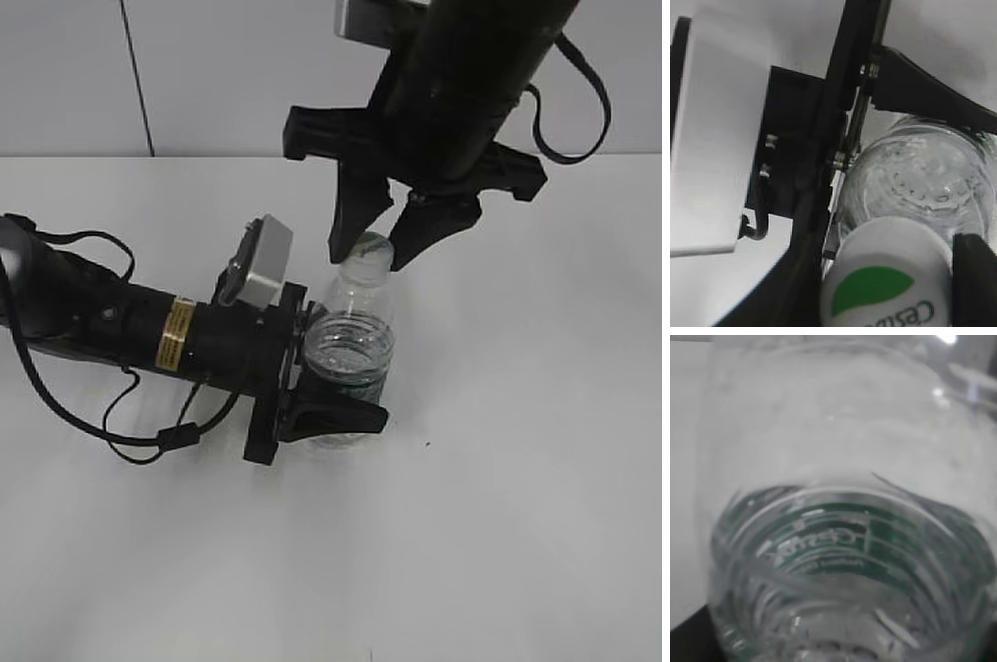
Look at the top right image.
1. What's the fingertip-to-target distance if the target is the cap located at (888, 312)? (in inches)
0.8 in
